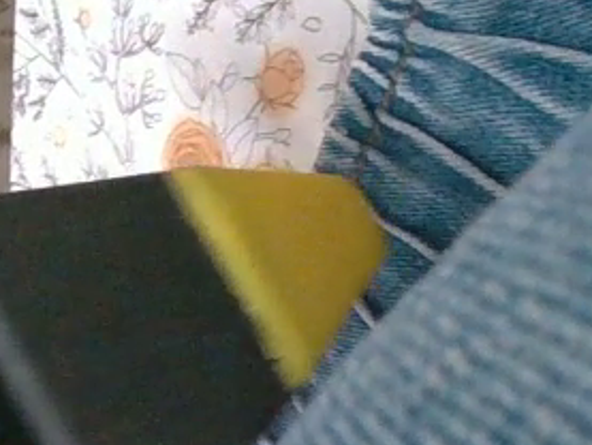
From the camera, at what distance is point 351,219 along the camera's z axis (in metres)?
0.145

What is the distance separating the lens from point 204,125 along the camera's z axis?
0.294m

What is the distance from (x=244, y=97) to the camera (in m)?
0.277

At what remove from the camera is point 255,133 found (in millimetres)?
276

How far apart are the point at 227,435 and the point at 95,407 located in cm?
1.8

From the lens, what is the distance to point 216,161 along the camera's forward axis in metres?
0.291

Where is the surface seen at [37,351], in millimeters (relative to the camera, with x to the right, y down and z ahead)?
(-33, 17, 104)

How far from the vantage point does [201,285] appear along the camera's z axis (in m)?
0.113

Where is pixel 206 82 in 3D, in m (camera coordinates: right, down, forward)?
(-0.031, -0.047, 0.290)

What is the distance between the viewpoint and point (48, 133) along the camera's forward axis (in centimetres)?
37.6

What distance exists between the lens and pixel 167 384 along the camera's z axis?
4.27 inches

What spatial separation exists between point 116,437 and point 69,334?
0.048 ft

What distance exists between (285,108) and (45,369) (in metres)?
0.171

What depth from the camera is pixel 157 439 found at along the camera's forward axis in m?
0.106

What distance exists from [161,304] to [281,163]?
0.162 metres

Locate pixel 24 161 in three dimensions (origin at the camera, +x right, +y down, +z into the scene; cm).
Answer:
(-13.0, -2.9, 39.6)
